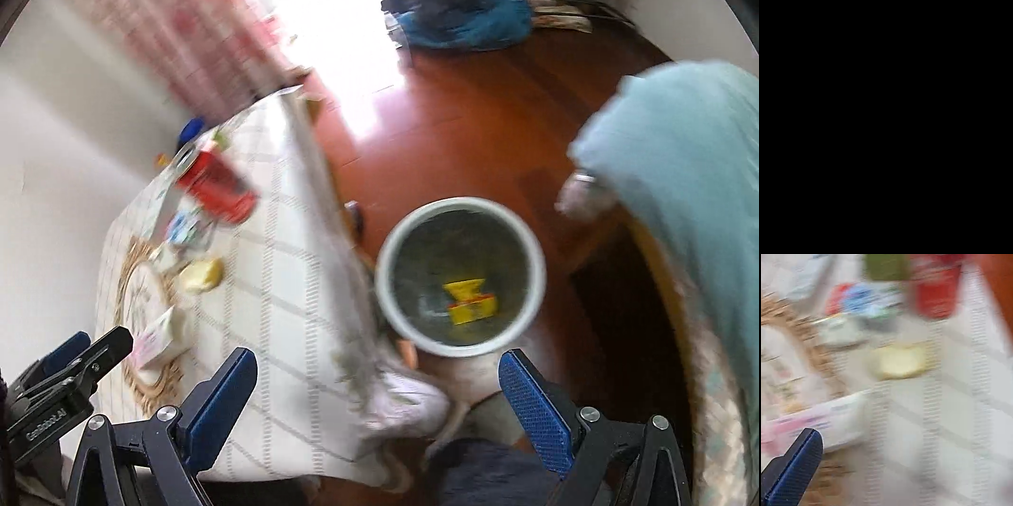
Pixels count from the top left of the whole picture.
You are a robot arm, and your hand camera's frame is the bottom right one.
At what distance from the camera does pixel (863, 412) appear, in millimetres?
283 millimetres

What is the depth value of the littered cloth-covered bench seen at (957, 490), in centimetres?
24.1 centimetres

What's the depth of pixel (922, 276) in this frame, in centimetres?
24.3 centimetres

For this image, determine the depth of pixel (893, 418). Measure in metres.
0.276 metres

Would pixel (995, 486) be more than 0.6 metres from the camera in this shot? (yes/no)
no

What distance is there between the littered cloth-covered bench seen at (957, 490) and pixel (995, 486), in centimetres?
4.2 centimetres

